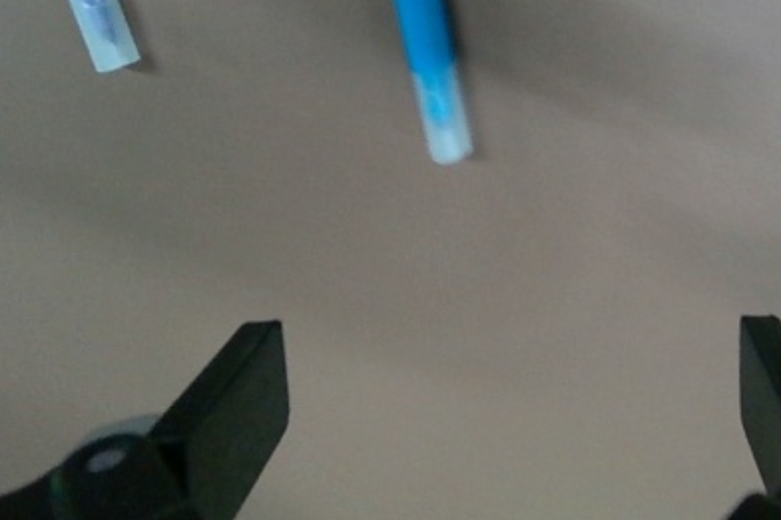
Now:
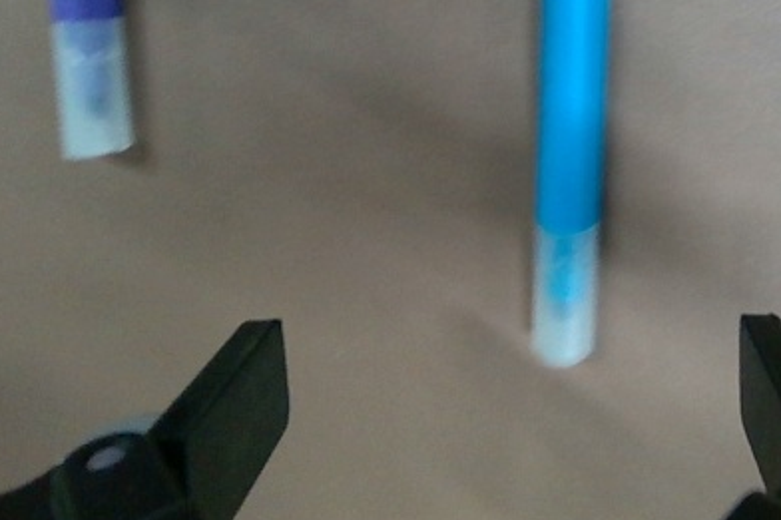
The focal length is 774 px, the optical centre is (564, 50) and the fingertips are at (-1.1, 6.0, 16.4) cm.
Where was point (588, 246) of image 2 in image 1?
[449, 72]
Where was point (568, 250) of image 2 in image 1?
[433, 85]
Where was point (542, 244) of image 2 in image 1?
[417, 81]
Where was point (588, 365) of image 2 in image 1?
[474, 159]
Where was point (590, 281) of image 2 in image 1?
[457, 96]
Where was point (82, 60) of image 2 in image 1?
[89, 6]
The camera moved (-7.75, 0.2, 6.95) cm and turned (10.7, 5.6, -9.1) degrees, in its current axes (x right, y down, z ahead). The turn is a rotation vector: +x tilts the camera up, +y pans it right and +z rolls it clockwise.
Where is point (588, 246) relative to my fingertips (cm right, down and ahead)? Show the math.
In image 1: (449, 72)
Lens distortion: small
Without the rotation = (449, 72) rotated by (-10.7, -5.6, 9.1) degrees = (353, 195)
Shift in x = 353 - 588 = -235 px
Pixels from centre = 353 - 564 = -211 px
Depth = (focal length · move right - pixels from centre · move ahead) / shift = (774 · (-7.75) - (-211) · 6.95) / (-235) = (-5998.5 - (-1466.45)) / (-235) = -4532.05 / (-235) = 19.3 cm
Right of the camera = (x - centre x) · depth / focal length = (588 - 564) · 19.3 / 774 = 0.6 cm
Down from the camera = (y - centre y) · depth / focal length = (246 - 50) · 19.3 / 774 = 4.9 cm
From the fingertips = (right, down, depth) - fingertips = (0.6, 4.9, 19.3) - (-1.1, 6.0, 16.4) = (1.7, -1.1, 2.9) cm
Between the fingers? no
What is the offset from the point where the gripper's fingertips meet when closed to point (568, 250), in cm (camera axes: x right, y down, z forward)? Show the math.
In image 1: (433, 85)
Lens distortion: small
Without the rotation = (433, 85) rotated by (-10.7, -5.6, 9.1) degrees = (334, 206)
Shift in x = 334 - 568 = -234 px
Pixels from centre = 334 - 564 = -230 px
Depth = (focal length · move right - pixels from centre · move ahead) / shift = (774 · (-7.75) - (-230) · 6.95) / (-234) = (-5998.5 - (-1598.5)) / (-234) = -4400 / (-234) = 18.8 cm
Right of the camera = (x - centre x) · depth / focal length = (568 - 564) · 18.8 / 774 = 0.1 cm
Down from the camera = (y - centre y) · depth / focal length = (250 - 50) · 18.8 / 774 = 4.9 cm
From the fingertips = (right, down, depth) - fingertips = (0.1, 4.9, 18.8) - (-1.1, 6.0, 16.4) = (1.2, -1.1, 2.4) cm
Between the fingers? no
